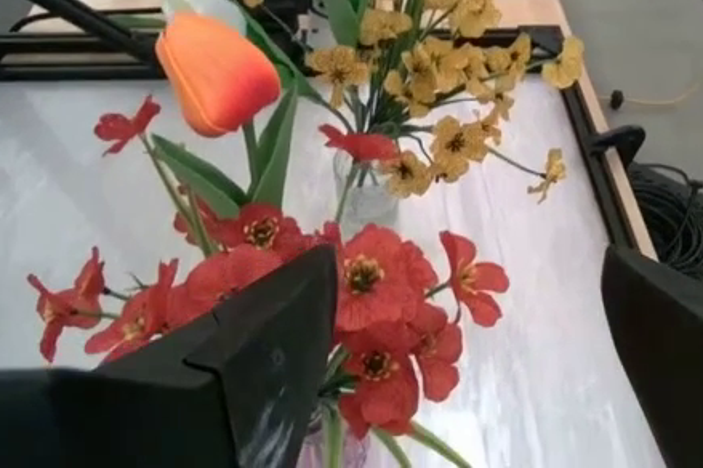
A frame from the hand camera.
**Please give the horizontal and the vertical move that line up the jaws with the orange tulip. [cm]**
8.0 cm to the left and 2.9 cm up, roughly.

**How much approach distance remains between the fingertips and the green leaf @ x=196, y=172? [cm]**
Roughly 9.4 cm ahead of the tips.

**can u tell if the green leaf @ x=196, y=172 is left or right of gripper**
I'm going with left.

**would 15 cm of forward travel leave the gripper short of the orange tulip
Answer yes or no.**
No.

